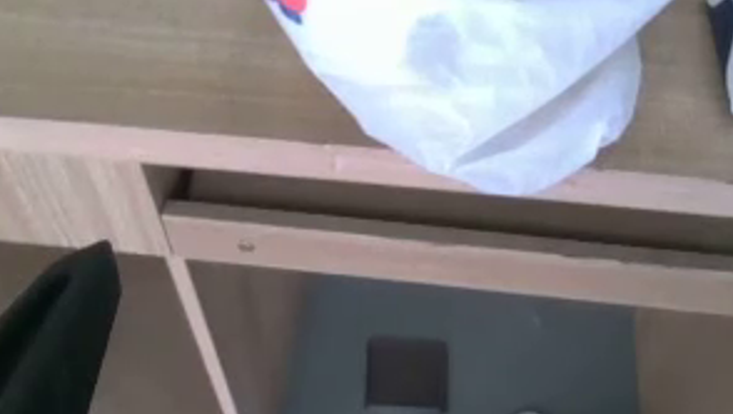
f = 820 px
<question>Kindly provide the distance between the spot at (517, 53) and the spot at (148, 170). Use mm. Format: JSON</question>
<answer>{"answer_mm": 244}</answer>
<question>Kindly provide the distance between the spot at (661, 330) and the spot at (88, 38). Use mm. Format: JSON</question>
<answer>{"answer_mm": 810}</answer>
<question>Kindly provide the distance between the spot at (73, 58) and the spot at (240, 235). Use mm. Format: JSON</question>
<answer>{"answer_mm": 153}</answer>
